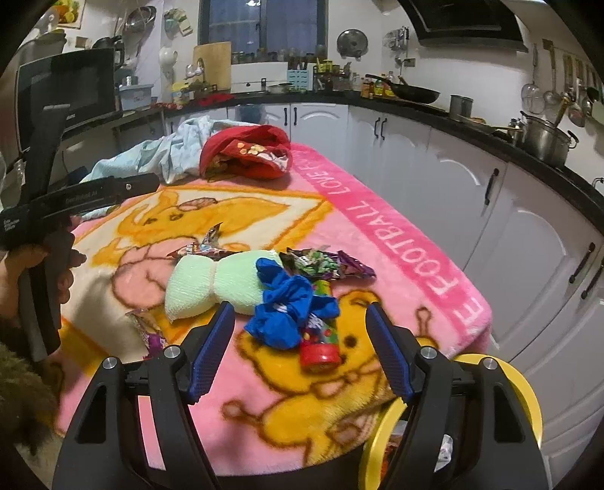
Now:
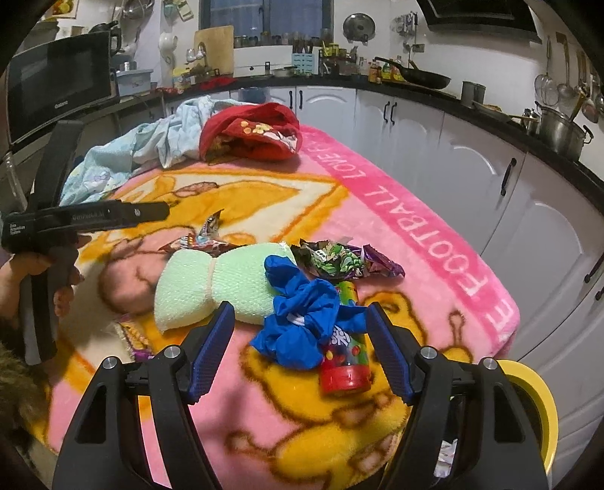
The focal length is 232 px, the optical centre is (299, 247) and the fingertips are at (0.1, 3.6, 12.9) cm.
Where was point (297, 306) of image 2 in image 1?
[280, 296]
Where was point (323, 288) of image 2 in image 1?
[301, 282]
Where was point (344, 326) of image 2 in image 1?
[319, 313]
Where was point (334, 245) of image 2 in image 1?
[314, 252]
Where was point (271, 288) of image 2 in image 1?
[261, 284]
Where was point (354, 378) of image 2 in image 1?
[326, 354]
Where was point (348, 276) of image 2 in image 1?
[326, 277]
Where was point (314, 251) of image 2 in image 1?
[298, 257]
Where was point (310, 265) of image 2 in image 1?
[294, 268]
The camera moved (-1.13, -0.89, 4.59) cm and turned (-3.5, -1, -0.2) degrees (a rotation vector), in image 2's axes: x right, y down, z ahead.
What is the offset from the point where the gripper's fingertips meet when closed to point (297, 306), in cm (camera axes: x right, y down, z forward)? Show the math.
Same point in image 1: (280, 296)
Lens distortion: small
Corrected for the turn = (280, 296) rotated by (3.5, 1, 0.2) degrees = (284, 281)
Disparity in y = 281 - 306 = -25 px
Pixels from centre = 281 - 247 = 34 px
Depth = (focal length × move down - pixels from centre × move ahead) / disparity = (232 × (-0.89) - 34 × 4.59) / (-25) = (-206.48 - 156.06) / (-25) = -362.54 / (-25) = 14.5 cm
Right of the camera = (x - centre x) × depth / focal length = (297 - 299) × 14.5 / 232 = -0.1 cm
Down from the camera = (y - centre y) × depth / focal length = (306 - 247) × 14.5 / 232 = 3.7 cm
Offset = (right, down, depth) - fingertips = (-0.1, 3.7, 14.5) - (0.1, 3.6, 12.9) = (-0.2, 0.1, 1.6) cm
Is that point where the fingertips would close? maybe
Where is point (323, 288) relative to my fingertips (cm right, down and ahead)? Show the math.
Same point in image 1: (301, 282)
Lens distortion: small
Corrected for the turn = (301, 282) rotated by (3.5, 1, 0.2) degrees = (305, 268)
Disparity in y = 268 - 288 = -20 px
Pixels from centre = 268 - 247 = 21 px
Depth = (focal length × move down - pixels from centre × move ahead) / disparity = (232 × (-0.89) - 21 × 4.59) / (-20) = (-206.48 - 96.39) / (-20) = -302.87 / (-20) = 15.1 cm
Right of the camera = (x - centre x) × depth / focal length = (323 - 299) × 15.1 / 232 = 1.6 cm
Down from the camera = (y - centre y) × depth / focal length = (288 - 247) × 15.1 / 232 = 2.7 cm
Offset = (right, down, depth) - fingertips = (1.6, 2.7, 15.1) - (0.1, 3.6, 12.9) = (1.5, -0.9, 2.2) cm
Is that point where the fingertips would close? no
